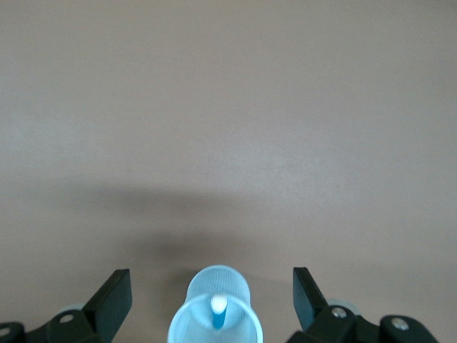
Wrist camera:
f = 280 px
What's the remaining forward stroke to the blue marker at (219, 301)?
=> That'd be 7.7 centimeters.
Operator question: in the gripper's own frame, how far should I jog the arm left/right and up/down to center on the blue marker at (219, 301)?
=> Shift 0.2 centimeters right and 6.6 centimeters down.
